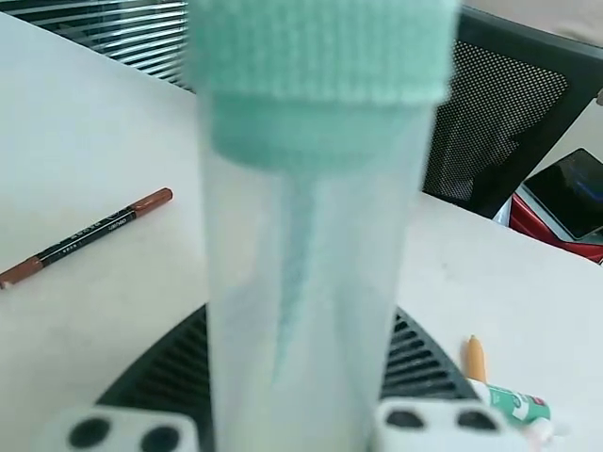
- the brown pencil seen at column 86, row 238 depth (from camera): 0.26m
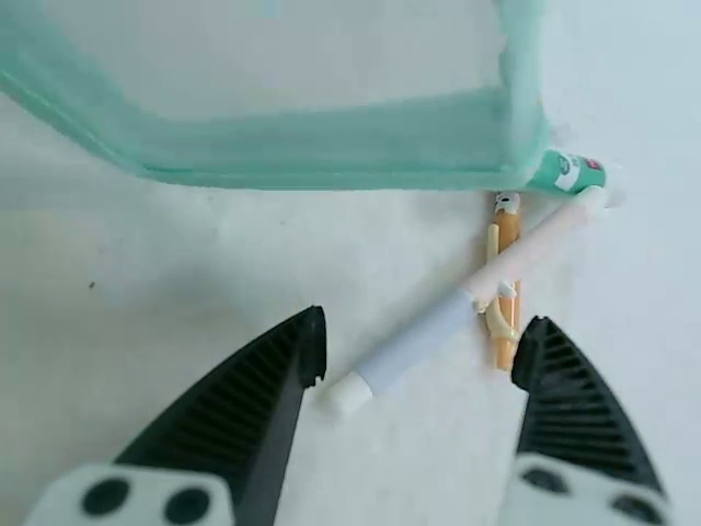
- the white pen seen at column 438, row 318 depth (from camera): 0.19m
